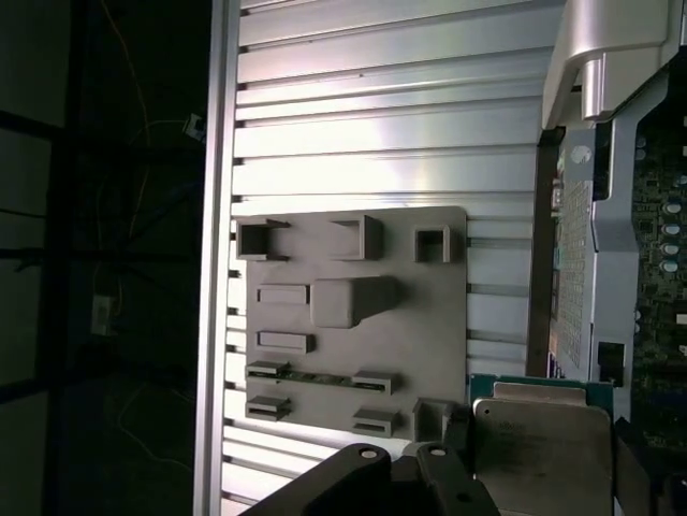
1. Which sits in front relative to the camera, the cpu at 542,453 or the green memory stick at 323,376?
The cpu
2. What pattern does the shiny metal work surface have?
It has parallel grooves running across it, which give it a striped look.
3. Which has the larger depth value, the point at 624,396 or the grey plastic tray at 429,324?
The grey plastic tray at 429,324
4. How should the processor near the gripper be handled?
Hold it gently by its edges and avoid touching the contacts on its underside.
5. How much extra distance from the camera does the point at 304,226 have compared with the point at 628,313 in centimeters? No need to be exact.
Roughly 22 cm
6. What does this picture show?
A black gripper is near a computer processor, beside a grey fixture with slots and blocks on a ridged metal surface, with part of a computer's circuit board on the right.
